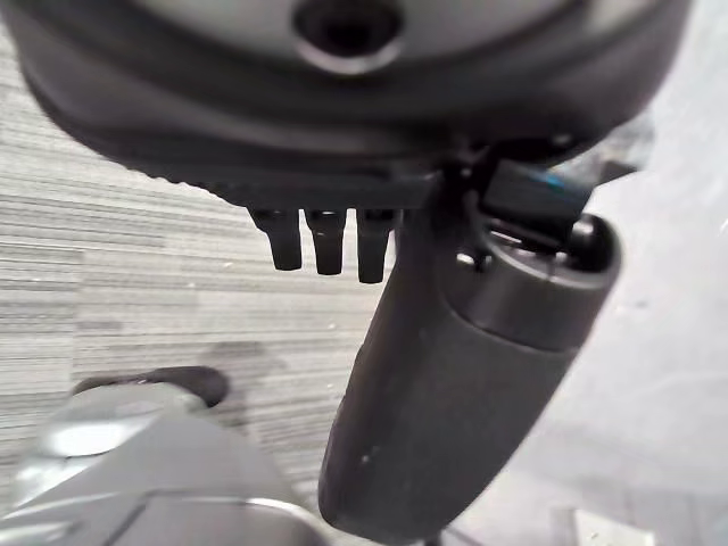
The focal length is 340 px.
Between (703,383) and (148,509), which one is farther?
(703,383)

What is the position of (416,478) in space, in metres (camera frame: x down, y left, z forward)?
(0.042, -0.011, 0.076)

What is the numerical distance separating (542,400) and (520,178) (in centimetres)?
4.0

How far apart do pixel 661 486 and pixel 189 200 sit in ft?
2.432

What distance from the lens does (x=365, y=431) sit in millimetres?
76

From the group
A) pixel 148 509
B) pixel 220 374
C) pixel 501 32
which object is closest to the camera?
pixel 501 32

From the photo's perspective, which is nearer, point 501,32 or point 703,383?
point 501,32

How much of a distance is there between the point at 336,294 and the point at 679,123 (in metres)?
0.561

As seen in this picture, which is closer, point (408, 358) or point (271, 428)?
point (408, 358)

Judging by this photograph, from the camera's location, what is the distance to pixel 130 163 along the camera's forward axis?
0.062m

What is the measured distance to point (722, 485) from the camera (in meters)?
0.295

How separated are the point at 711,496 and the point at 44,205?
0.861 metres

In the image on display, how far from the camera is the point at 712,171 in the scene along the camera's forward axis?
31.3 cm

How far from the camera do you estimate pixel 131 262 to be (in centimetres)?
53.8

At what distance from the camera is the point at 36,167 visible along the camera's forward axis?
500 mm

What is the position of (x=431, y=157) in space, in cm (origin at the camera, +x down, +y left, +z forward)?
(-1.8, -0.9, 4.8)

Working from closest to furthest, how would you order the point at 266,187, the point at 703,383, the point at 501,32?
the point at 501,32 → the point at 266,187 → the point at 703,383

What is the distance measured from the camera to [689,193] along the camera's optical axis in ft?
1.074

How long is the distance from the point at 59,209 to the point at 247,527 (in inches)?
22.12

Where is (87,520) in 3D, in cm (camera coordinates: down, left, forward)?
(11.5, 13.6, 16.5)

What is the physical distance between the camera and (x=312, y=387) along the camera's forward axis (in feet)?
2.126

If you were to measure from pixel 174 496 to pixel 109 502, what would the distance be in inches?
1.19

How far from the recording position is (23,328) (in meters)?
0.460
